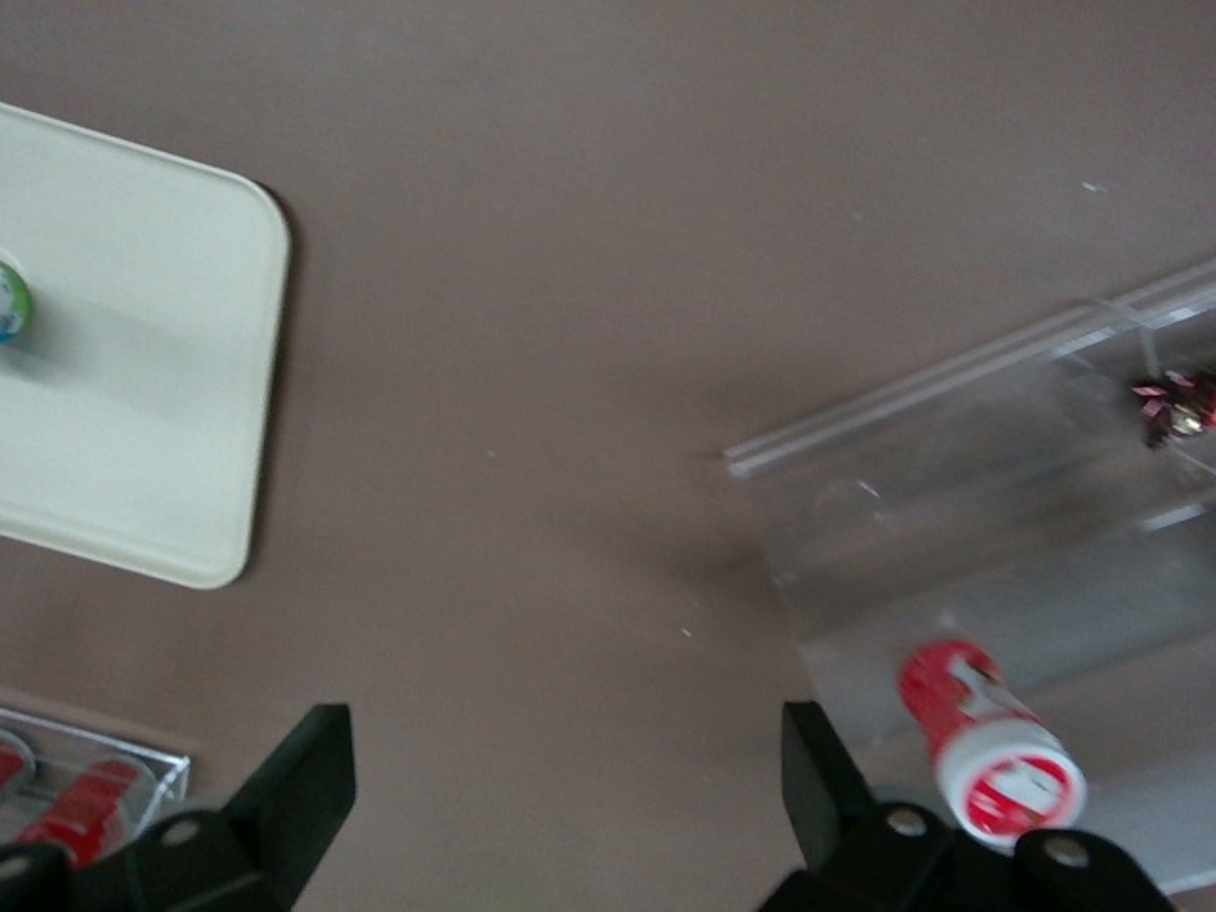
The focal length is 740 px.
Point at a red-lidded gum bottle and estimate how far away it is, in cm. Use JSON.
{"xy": [990, 751], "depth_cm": 30.5}
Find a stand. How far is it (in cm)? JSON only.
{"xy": [990, 515], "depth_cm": 45.0}
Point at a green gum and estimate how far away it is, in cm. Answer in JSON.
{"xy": [10, 303], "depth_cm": 42.3}
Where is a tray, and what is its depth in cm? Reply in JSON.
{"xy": [132, 380], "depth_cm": 44.8}
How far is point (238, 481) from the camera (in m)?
0.47
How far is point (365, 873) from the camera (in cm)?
57.0
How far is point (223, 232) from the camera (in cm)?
41.7
